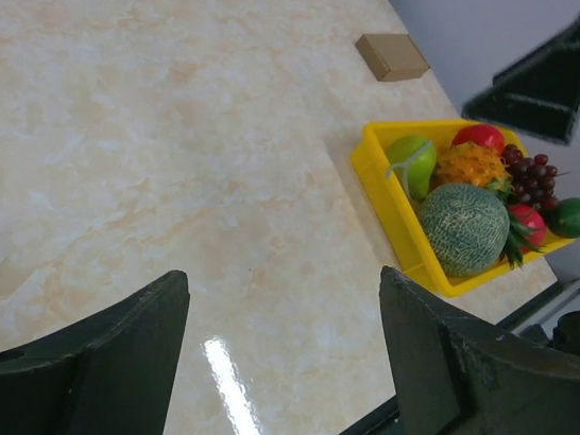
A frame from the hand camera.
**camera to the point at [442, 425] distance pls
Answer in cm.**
9.0 centimetres

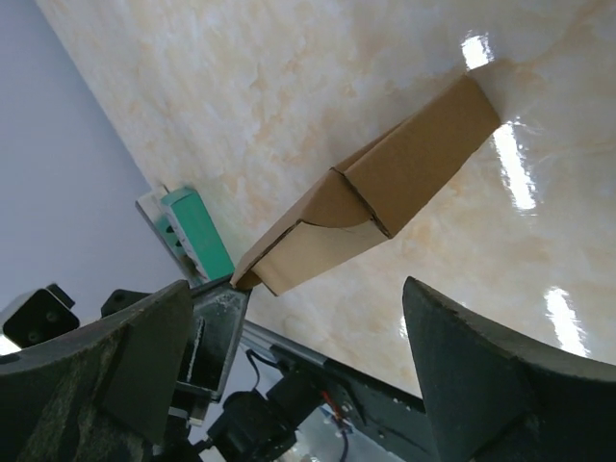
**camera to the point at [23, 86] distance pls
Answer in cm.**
59.8 centimetres

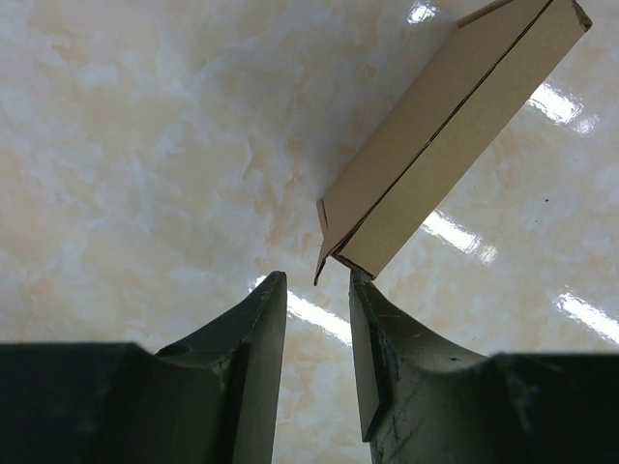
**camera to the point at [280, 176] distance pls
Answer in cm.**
24.0 centimetres

